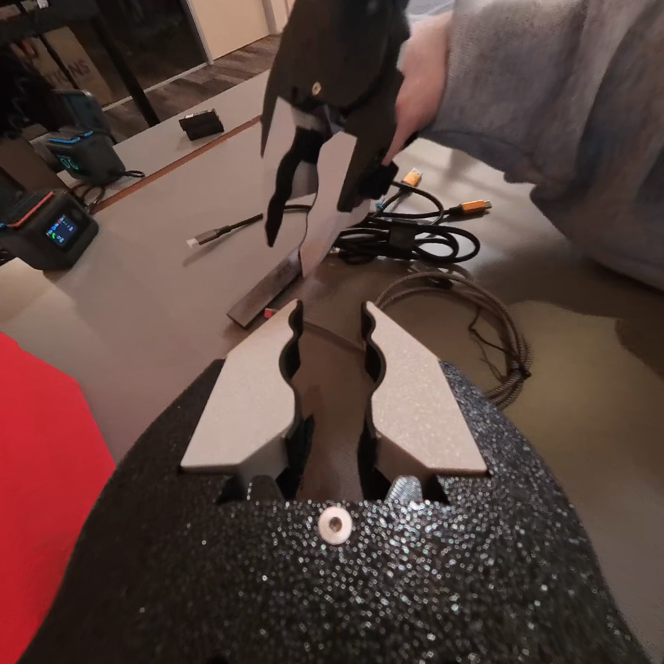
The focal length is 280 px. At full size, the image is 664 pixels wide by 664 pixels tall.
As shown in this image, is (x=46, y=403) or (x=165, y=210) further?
(x=165, y=210)

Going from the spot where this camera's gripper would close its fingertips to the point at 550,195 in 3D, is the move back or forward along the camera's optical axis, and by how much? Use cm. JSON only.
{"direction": "forward", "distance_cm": 4.4}

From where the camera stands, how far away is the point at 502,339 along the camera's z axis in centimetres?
19.9

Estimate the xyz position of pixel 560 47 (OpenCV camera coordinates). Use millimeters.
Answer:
(120, -150, 147)

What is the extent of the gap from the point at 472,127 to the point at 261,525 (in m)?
0.232

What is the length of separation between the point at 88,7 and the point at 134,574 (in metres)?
1.817

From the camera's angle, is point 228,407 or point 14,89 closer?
point 228,407

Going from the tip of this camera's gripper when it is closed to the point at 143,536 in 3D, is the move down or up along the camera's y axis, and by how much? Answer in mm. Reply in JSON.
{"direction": "down", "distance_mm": 53}

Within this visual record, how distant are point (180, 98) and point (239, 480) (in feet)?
12.236

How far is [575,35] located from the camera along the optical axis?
144 millimetres

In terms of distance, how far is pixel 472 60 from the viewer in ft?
0.514

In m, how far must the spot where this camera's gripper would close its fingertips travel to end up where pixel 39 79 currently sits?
1.768

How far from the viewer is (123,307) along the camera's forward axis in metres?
0.264

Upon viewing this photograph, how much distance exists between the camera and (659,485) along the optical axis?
0.144 metres

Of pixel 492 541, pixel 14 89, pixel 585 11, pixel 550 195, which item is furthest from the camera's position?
pixel 14 89

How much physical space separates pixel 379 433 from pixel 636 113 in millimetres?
212

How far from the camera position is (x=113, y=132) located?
240.2cm

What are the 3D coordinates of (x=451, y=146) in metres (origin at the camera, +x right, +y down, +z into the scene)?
(0.087, -0.135, 0.204)

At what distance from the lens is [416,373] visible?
8.9 cm

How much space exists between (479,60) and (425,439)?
0.208m

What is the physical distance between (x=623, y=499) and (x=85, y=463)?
0.289m

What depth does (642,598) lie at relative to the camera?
0.124 m

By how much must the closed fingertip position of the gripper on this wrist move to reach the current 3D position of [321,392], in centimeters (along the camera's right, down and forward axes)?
(-0.8, 5.8, 4.3)

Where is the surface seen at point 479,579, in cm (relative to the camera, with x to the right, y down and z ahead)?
(2.3, 3.9, 4.4)

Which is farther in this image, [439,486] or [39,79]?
[39,79]

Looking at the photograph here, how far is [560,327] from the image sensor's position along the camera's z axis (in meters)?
0.197

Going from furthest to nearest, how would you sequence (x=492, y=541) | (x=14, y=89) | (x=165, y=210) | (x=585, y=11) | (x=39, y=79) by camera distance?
(x=39, y=79), (x=14, y=89), (x=165, y=210), (x=585, y=11), (x=492, y=541)
